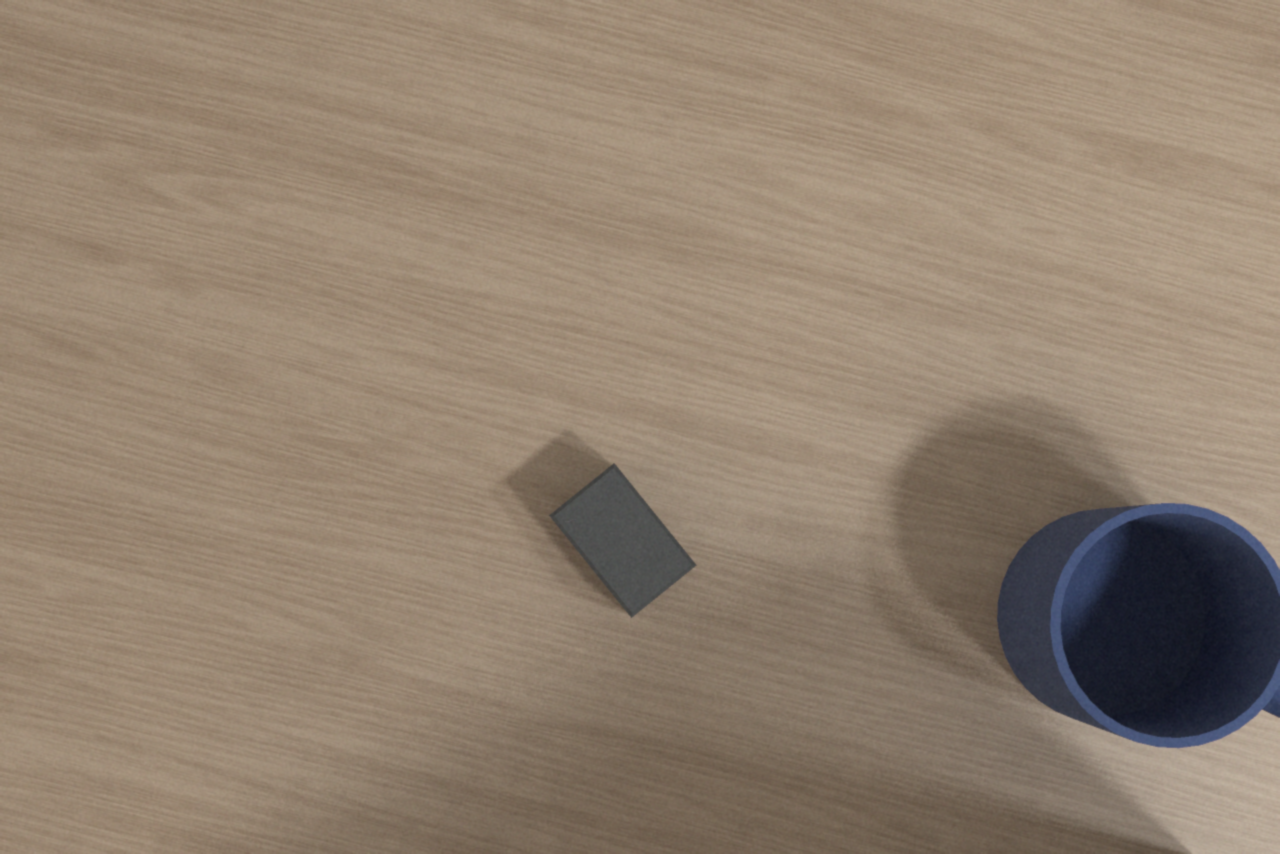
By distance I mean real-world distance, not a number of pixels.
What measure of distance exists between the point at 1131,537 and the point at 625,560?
173 millimetres

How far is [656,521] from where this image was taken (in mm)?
690

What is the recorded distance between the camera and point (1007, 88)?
0.732 meters

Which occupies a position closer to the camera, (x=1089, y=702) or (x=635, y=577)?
(x=1089, y=702)

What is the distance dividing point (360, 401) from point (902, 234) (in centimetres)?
19.3

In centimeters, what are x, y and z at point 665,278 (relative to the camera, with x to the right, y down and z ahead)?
(0.9, -5.1, 72.8)

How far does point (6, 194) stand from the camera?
0.727 m

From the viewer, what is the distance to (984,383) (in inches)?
28.60

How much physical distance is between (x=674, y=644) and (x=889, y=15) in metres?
0.227

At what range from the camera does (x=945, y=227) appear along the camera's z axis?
72.9 cm

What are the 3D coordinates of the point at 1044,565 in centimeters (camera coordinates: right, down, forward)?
(12.6, 4.3, 66.4)

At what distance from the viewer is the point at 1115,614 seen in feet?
2.357

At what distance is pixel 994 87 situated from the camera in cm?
73.2

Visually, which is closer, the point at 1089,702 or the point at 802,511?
the point at 1089,702

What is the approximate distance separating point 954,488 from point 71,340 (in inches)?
11.94

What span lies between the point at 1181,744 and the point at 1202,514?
0.068 m

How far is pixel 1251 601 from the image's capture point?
0.664 m

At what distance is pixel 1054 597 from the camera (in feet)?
2.077

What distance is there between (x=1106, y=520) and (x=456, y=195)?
246 millimetres

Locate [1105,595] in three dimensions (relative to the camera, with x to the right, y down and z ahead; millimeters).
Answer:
(156, 57, 719)

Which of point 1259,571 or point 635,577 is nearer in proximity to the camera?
point 1259,571
